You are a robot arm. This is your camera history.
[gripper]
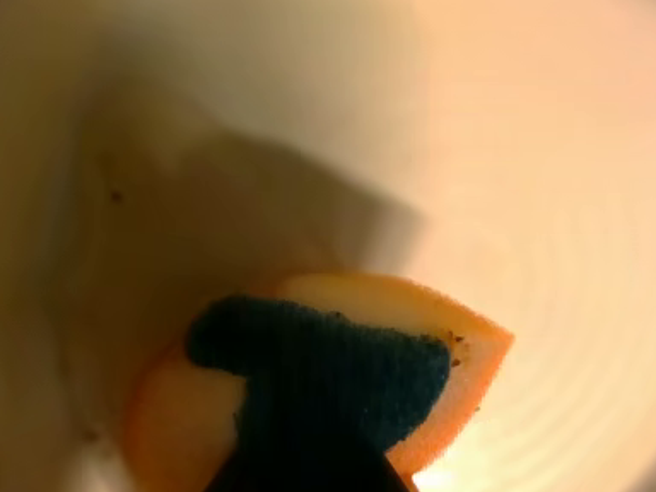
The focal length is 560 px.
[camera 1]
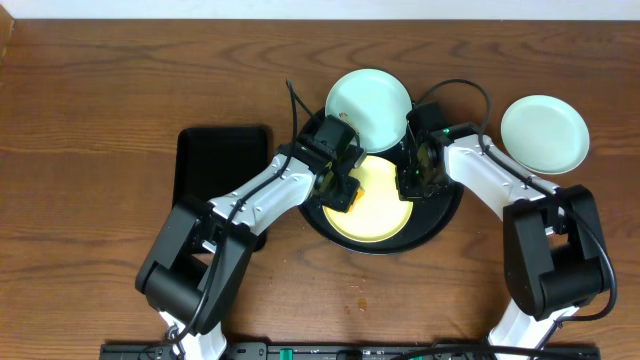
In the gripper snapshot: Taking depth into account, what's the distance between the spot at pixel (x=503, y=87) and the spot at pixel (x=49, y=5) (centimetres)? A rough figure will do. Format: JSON {"estimate_cm": 8}
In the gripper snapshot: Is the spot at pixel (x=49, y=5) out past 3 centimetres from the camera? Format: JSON {"estimate": true}
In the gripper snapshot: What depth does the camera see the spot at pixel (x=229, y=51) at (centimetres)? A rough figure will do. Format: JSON {"estimate_cm": 9}
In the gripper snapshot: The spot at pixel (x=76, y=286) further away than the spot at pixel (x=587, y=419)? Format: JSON {"estimate": false}
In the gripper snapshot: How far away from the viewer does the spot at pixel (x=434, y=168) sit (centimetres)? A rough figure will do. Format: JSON {"estimate_cm": 10}
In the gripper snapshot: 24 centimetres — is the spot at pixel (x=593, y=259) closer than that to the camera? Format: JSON {"estimate": true}
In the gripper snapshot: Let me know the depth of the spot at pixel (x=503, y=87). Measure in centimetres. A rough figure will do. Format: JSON {"estimate_cm": 11}
